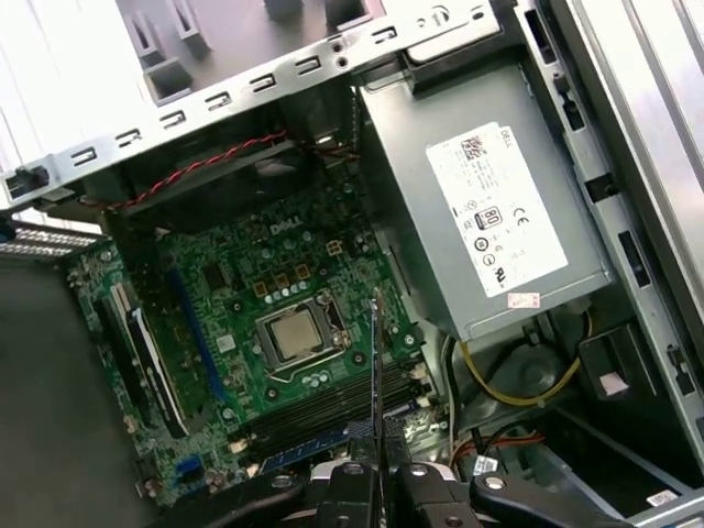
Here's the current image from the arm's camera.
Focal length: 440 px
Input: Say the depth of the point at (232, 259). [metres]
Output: Roughly 0.351 m
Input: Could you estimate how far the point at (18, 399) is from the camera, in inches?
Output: Roughly 10.5 in
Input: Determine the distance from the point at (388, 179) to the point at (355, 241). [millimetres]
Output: Roughly 121 mm
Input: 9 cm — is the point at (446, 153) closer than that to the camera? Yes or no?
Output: No
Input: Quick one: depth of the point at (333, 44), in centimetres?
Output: Roughly 19.8 cm
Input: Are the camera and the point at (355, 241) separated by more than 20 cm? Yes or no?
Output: Yes
